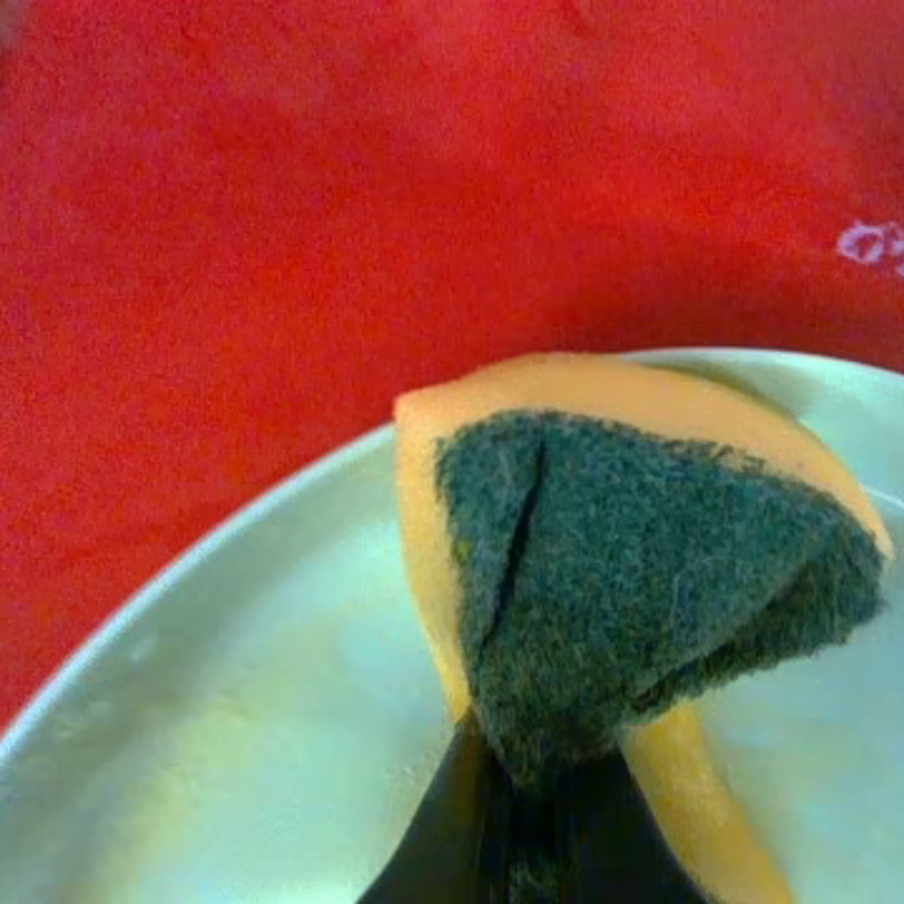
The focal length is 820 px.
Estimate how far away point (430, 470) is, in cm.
7.9
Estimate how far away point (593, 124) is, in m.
0.118
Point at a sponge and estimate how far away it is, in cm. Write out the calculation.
Location: (649, 543)
Edges: (554, 780), (677, 374)
Size in the image = sqrt((677 - 554)^2 + (780 - 374)^2) = 424 px
True size ≈ 4.4 cm
Depth = focal length * true size / size in the image = 820 * 4.4 / 424 = 8.5 cm
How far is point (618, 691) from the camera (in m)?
0.079
